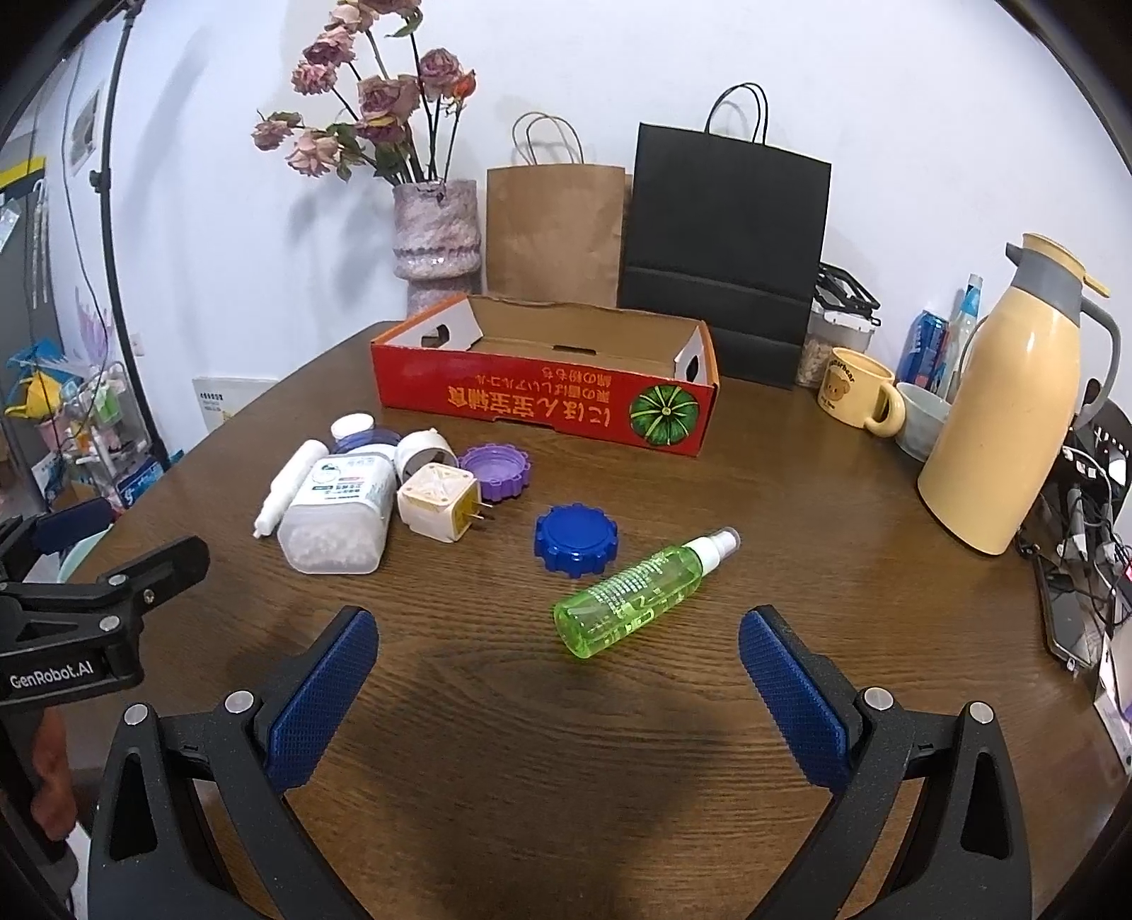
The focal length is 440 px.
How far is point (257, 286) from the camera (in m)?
0.72
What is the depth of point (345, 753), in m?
0.16
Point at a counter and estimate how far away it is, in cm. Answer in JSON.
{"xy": [538, 765], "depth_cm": 16.4}
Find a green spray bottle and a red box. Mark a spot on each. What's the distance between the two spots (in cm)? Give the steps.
Green spray bottle: at (641, 589), depth ~ 21.3 cm
Red box: at (542, 400), depth ~ 37.5 cm
Offset across the image ~ 13.7 cm
Depth offset = 37.5 - 21.3 = 16.2 cm
Straight-line distance = sqrt(offset across the image**2 + depth offset**2) = sqrt(13.7**2 + 16.2**2) = 21.2 cm
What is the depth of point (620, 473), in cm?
34.7
